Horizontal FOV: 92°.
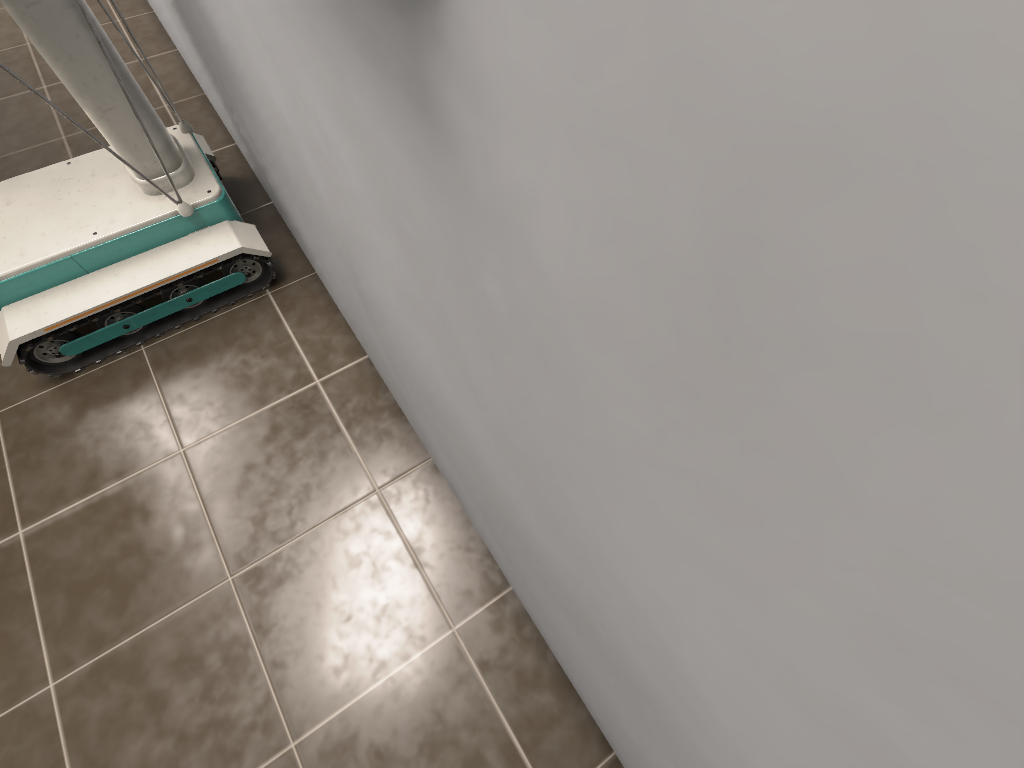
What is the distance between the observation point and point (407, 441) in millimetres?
1045

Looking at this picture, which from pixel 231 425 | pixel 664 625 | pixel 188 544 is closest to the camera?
pixel 664 625

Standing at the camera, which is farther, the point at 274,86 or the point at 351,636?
the point at 351,636

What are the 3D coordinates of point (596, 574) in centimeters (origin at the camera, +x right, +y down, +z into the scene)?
(5.5, 12.5, 32.3)

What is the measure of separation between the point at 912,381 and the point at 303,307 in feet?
4.190

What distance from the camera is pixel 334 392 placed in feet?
3.596

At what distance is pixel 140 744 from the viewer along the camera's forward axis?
31.01 inches

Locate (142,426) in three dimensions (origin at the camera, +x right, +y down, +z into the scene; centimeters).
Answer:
(-78.6, 9.0, 104.7)

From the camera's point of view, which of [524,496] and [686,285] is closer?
[686,285]

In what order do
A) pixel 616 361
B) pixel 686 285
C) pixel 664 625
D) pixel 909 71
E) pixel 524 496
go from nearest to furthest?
pixel 909 71
pixel 686 285
pixel 616 361
pixel 664 625
pixel 524 496

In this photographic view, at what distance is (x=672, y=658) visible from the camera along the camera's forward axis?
0.271m

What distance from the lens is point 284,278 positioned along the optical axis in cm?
124.7

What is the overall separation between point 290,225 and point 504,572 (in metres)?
0.963

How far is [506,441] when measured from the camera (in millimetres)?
356

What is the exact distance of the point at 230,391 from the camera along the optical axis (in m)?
1.091

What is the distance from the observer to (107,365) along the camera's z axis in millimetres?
1115

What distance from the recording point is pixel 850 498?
104 mm

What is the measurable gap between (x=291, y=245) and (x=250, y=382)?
0.413m

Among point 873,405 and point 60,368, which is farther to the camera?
point 60,368

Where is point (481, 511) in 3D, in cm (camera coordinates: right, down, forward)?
(-4.5, 18.7, 72.3)

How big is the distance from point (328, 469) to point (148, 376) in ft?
1.600

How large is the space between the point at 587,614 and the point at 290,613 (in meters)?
0.690

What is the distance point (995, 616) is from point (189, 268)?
4.185ft
